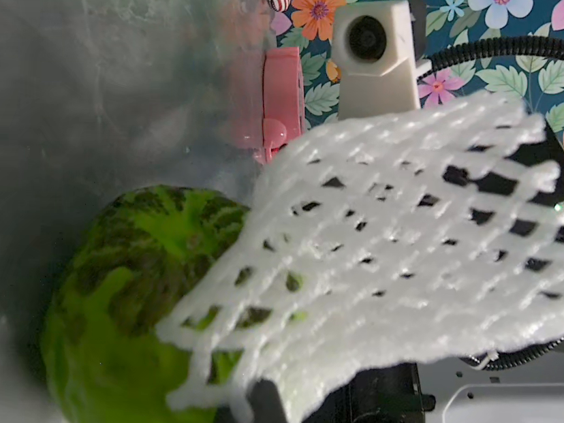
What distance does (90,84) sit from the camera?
14.5 centimetres

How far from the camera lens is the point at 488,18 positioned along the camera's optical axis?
0.69 m

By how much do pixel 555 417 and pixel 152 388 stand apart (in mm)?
429

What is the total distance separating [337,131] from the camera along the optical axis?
11.3 cm

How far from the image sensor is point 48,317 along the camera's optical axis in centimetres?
11.3

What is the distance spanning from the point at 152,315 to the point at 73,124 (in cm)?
6.7

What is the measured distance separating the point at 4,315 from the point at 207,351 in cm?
5.4

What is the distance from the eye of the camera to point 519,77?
0.71m

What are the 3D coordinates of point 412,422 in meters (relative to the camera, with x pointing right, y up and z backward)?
(0.114, -0.172, -0.443)

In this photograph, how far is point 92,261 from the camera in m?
0.11

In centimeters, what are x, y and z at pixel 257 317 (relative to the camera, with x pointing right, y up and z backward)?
(-0.6, -2.1, -10.3)

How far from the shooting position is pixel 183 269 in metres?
0.11

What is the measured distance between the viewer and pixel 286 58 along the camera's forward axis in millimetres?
546

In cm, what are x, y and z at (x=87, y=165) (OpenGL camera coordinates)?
(-6.4, 1.5, -14.6)

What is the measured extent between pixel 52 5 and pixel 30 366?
0.09 meters

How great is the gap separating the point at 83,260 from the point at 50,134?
0.04 meters

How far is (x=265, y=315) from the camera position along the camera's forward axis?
103mm
